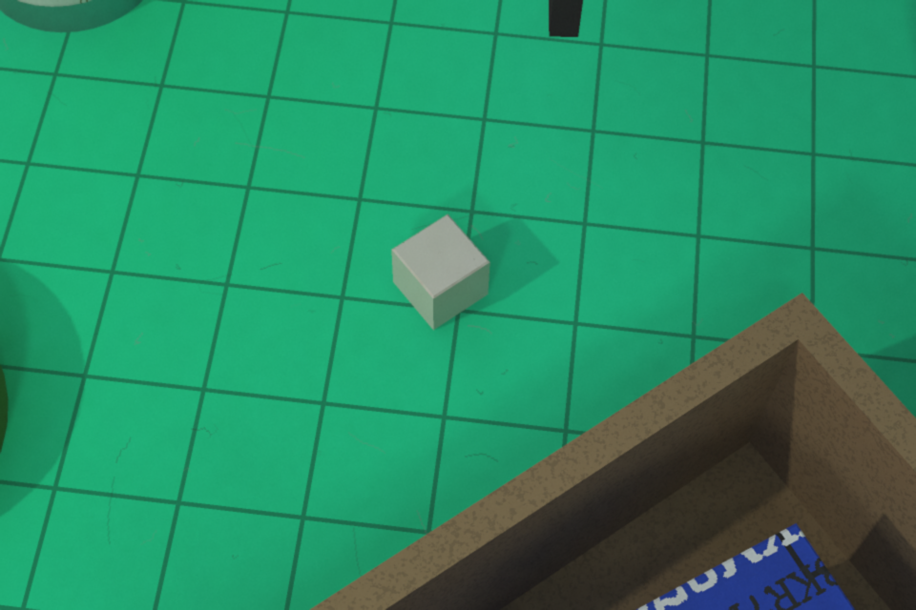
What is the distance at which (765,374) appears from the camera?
0.419 metres

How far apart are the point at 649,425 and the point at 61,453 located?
19.3 cm

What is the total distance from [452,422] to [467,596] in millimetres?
80

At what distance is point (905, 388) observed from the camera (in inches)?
19.17

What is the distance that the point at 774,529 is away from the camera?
18.11 inches

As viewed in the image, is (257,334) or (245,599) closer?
(245,599)

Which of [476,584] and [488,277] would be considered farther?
[488,277]

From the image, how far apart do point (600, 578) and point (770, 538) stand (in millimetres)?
77

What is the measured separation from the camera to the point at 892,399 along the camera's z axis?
1.320 feet

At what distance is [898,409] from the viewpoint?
40.1 centimetres

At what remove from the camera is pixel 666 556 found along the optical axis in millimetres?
456

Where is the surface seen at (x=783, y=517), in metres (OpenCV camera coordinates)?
(0.101, 0.066, 0.462)

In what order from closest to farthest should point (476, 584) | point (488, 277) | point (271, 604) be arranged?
point (476, 584)
point (271, 604)
point (488, 277)

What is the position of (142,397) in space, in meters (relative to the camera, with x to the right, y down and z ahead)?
(-0.102, 0.030, 0.482)

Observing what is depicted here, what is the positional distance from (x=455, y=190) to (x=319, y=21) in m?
0.090

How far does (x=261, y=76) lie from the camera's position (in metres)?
0.544

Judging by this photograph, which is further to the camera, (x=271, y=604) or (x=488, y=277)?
(x=488, y=277)

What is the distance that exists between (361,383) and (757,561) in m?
0.153

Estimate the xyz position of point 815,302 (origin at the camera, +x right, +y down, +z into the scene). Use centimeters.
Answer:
(12.1, -0.1, 50.2)

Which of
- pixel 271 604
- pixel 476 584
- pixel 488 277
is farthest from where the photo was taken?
pixel 488 277

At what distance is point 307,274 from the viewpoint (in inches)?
19.86

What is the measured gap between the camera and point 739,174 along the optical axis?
0.526 meters

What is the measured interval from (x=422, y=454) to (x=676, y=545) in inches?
3.32
